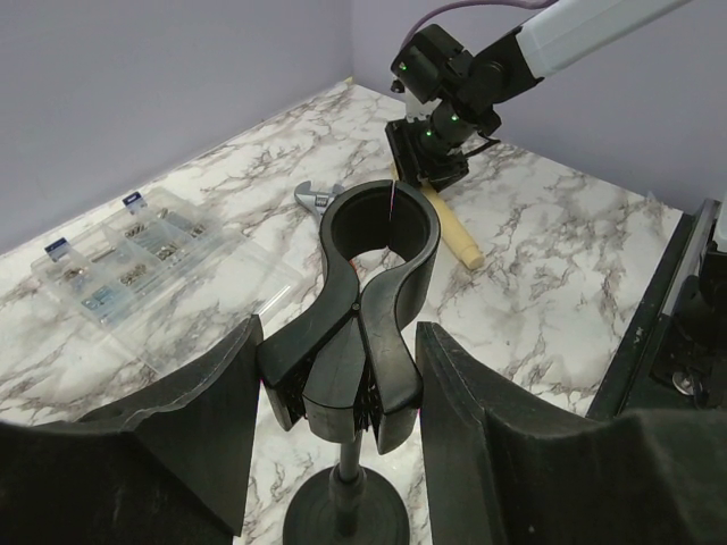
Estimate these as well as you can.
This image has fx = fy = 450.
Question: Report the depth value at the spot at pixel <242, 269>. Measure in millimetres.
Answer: 595

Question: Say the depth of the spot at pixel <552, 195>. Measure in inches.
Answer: 28.6

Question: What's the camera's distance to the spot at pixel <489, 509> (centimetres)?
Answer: 7.2

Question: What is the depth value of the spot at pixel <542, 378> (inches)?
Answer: 19.6

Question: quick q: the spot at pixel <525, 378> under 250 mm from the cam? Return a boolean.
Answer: False

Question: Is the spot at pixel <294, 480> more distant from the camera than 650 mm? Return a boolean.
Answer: False

